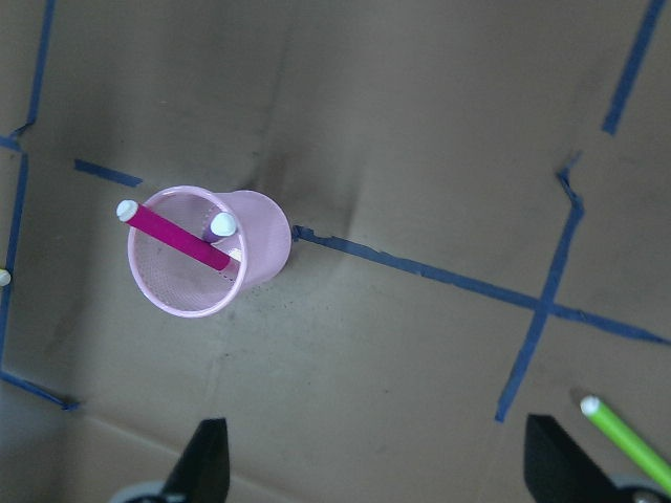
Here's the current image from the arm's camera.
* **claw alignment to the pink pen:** left by 0.143 m, then up by 0.068 m
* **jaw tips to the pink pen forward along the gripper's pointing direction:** 0.158 m
